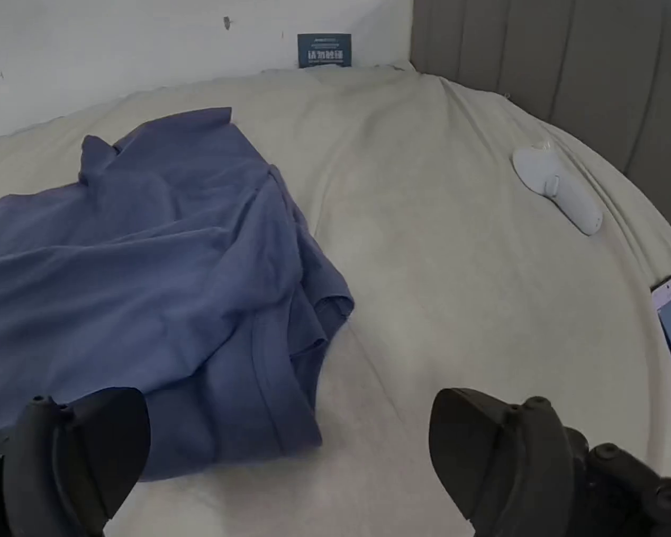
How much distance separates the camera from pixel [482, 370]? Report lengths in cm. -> 15 cm, roughly.
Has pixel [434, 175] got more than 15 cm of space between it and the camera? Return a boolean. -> True
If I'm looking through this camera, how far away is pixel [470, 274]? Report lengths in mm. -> Close to 198 mm.
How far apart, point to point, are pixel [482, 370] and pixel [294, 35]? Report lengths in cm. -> 104 cm or so.
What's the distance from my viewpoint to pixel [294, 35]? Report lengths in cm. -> Estimated at 77 cm.
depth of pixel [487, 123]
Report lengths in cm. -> It's roughly 38 cm from the lens.
